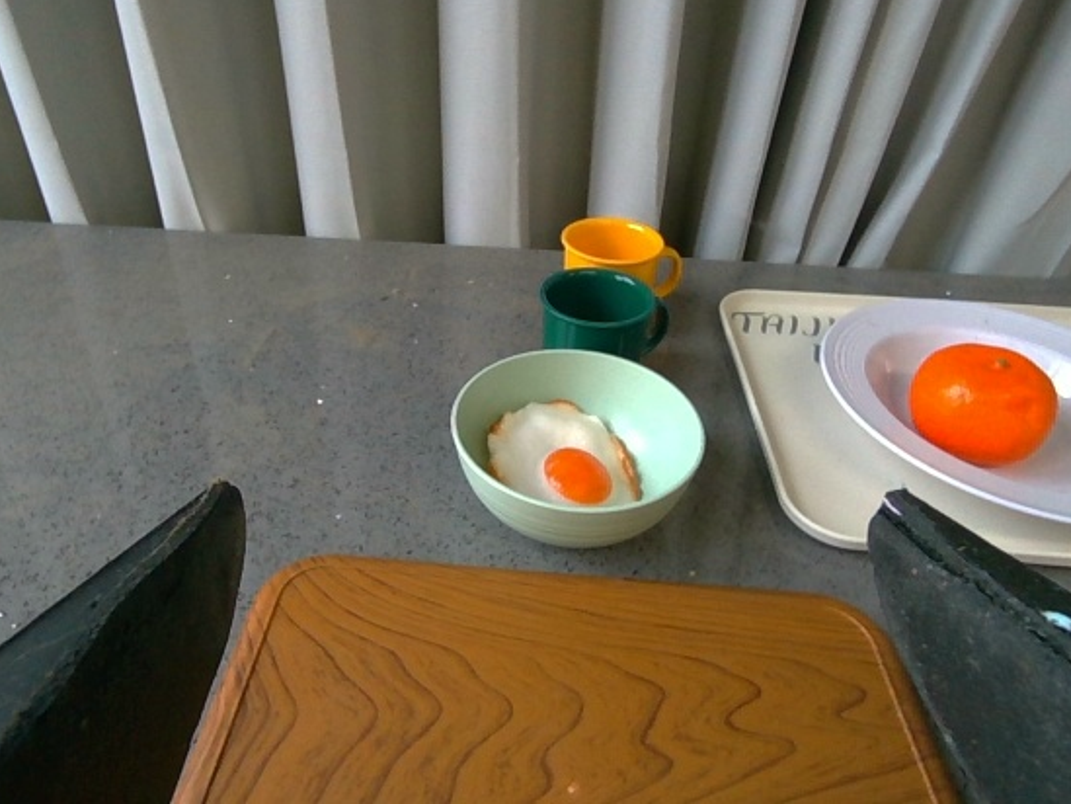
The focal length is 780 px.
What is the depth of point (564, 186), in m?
0.690
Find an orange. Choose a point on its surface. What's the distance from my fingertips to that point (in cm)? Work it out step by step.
Where the fingertips would meet: pixel (548, 510), depth: about 10.2 cm
Orange: pixel (982, 402), depth: about 42.2 cm
Ahead = object depth - fingertip depth = 42.2 - 10.2 = 32.0 cm
Right of the fingertips: about 26.5 cm
Down from the fingertips: about 1.0 cm
Total distance = sqrt(ahead^2 + right^2 + down^2) = sqrt(32.0^2 + 26.5^2 + 1.0^2) = 41.6 cm
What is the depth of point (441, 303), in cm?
61.1
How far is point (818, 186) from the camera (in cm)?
63.0
